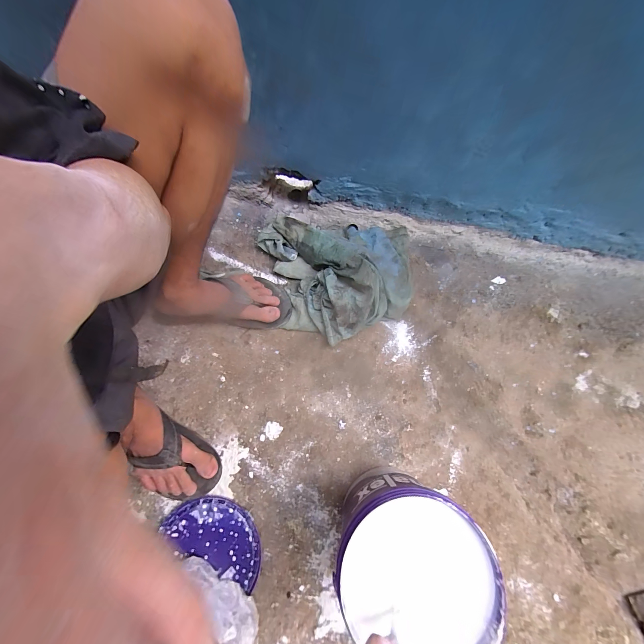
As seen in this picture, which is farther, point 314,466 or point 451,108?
point 314,466

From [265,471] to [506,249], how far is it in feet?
2.346

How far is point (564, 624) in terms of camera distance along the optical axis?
451 mm

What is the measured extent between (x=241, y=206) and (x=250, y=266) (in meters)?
0.168

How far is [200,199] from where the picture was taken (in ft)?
1.076

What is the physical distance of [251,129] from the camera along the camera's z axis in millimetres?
489

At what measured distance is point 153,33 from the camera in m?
0.208

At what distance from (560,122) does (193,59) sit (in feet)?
1.739

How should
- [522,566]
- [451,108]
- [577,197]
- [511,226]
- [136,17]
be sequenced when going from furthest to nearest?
[511,226] > [577,197] > [522,566] > [451,108] > [136,17]

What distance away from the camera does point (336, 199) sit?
62.3cm

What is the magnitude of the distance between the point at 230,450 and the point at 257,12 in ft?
2.138

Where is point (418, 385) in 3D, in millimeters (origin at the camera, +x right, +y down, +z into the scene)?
(194, 127, 549)

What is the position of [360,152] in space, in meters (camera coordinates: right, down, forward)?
(0.072, -0.319, 0.513)

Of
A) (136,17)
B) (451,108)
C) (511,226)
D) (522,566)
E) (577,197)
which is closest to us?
(136,17)

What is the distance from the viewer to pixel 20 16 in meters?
0.382

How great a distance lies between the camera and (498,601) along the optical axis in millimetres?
312

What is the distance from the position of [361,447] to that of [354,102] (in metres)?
0.586

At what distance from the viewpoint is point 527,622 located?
1.479 feet

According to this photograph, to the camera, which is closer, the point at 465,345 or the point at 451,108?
the point at 451,108

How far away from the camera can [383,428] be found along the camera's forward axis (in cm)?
52.7

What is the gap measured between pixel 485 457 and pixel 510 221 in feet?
1.620

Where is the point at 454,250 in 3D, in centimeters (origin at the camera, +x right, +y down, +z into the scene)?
(31.1, -16.9, 63.9)
